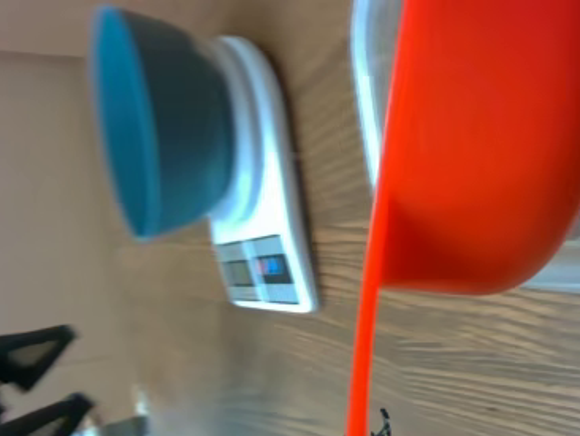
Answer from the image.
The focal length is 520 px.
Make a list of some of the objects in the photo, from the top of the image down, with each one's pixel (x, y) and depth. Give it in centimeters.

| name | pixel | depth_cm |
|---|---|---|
| teal bowl | [165, 124] | 31.9 |
| white kitchen scale | [259, 238] | 41.2 |

